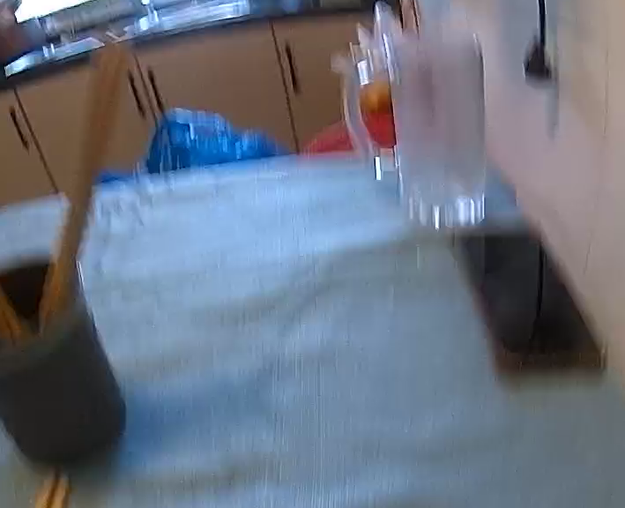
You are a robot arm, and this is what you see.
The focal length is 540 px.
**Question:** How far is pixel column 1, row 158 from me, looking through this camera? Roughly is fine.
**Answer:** 145 cm

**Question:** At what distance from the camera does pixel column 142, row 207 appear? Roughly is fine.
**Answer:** 54 cm

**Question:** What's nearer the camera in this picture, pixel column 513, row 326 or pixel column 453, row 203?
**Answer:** Pixel column 513, row 326

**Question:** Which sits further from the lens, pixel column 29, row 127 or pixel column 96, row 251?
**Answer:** Pixel column 29, row 127

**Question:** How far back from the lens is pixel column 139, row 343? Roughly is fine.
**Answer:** 35 cm

